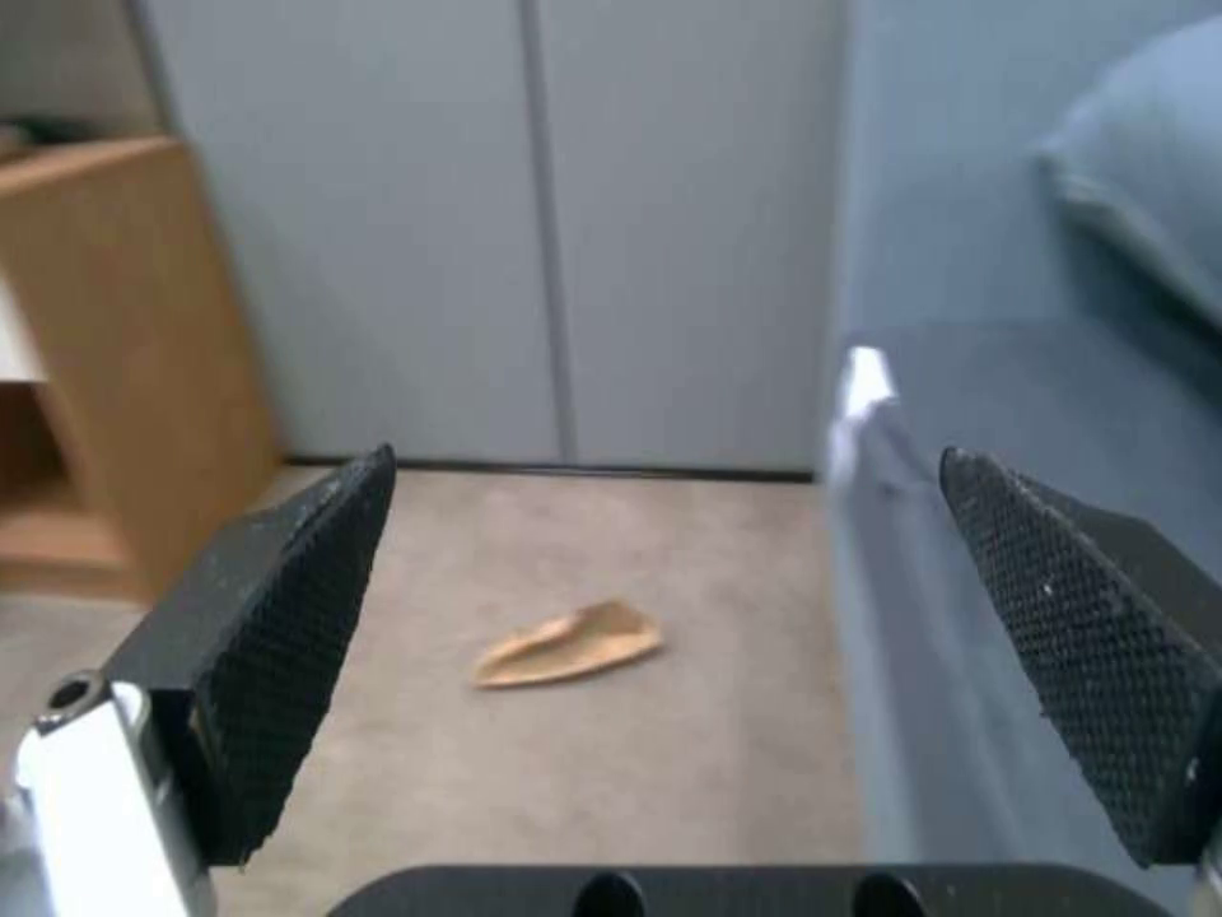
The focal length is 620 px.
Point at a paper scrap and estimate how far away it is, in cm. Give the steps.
Pixel: (568, 643)
Edges: (474, 674), (653, 621)
Apparent size = sqrt((653 - 474)^2 + (674 - 621)^2) = 187 px
True size: about 23.2 cm
Depth = focal length * true size / apparent size = 620 * 23.2 / 187 = 76.9 cm
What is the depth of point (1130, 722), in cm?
7.8
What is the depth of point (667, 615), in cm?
82.5
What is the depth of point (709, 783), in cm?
64.7
